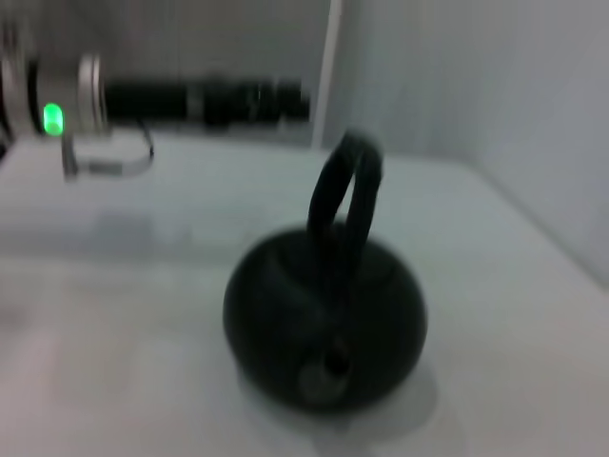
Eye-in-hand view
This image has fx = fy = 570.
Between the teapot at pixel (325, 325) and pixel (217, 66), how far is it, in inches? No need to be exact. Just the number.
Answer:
42
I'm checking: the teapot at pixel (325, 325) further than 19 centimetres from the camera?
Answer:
Yes
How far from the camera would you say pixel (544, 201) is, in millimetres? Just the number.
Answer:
639
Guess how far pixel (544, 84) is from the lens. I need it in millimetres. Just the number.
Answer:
636
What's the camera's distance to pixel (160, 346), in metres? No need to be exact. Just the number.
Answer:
0.38
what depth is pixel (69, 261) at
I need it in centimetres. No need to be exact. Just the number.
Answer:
45
